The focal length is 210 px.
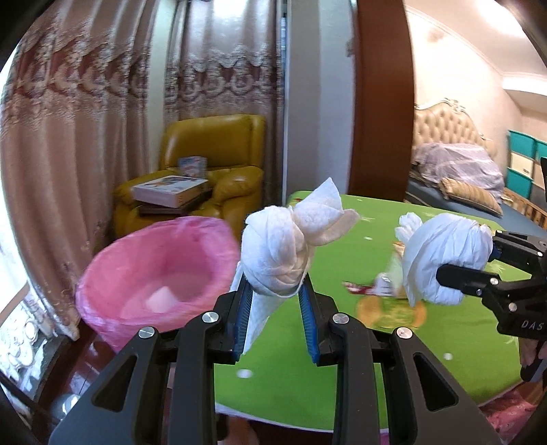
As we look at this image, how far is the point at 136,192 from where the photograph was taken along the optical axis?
0.931 meters

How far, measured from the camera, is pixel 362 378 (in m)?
0.047

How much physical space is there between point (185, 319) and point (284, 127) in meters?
1.667

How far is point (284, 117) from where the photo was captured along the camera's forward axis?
1553mm

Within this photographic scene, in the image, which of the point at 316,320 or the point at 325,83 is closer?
the point at 316,320

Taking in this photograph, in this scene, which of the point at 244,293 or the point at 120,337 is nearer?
the point at 244,293

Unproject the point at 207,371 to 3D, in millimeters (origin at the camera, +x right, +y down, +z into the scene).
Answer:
(-21, 44, 51)

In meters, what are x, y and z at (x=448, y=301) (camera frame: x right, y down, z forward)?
(0.134, 0.058, 0.115)

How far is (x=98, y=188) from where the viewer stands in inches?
36.91

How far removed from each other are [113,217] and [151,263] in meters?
1.079

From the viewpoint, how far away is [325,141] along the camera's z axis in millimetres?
1321

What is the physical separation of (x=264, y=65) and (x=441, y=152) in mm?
1668

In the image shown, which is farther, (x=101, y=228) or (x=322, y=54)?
(x=322, y=54)

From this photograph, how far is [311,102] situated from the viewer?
1.368 meters

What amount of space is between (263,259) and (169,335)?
0.182ft

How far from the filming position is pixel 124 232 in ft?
3.205

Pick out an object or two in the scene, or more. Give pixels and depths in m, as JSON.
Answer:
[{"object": "knotted tissue wad", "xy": [284, 246], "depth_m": 0.096}, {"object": "pink-lined bin", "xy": [157, 270], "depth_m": 0.358}]

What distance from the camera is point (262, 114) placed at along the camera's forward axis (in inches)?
62.51
